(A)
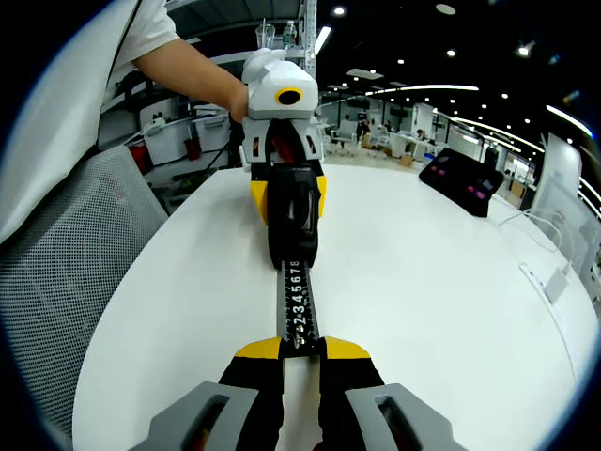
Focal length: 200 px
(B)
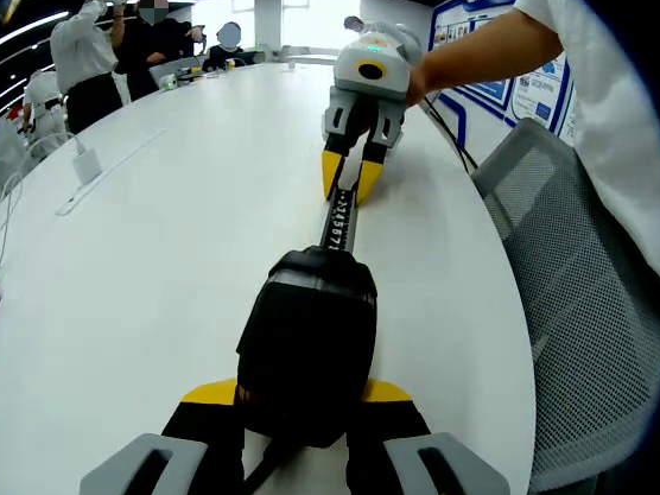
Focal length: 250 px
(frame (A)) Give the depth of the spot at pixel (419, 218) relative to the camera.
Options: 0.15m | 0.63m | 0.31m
0.31m

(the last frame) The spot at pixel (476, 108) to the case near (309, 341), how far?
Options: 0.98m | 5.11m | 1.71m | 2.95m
2.95m

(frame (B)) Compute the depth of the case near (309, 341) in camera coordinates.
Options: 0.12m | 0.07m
0.07m

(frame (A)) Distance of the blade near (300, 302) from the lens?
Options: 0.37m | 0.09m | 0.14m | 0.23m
0.14m

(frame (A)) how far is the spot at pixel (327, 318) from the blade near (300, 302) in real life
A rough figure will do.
0.03m

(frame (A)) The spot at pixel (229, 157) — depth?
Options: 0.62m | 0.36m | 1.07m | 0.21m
1.07m

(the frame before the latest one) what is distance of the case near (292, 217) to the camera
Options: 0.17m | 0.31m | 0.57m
0.17m

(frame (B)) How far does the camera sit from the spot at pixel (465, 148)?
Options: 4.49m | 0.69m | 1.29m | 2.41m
2.41m

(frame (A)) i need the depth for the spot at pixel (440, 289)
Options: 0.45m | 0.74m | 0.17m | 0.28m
0.17m

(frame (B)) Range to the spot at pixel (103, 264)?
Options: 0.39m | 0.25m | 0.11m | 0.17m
0.17m

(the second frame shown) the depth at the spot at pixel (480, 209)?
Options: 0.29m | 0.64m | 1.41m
0.29m

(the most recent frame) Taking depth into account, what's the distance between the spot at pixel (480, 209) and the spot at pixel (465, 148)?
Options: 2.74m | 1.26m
2.74m

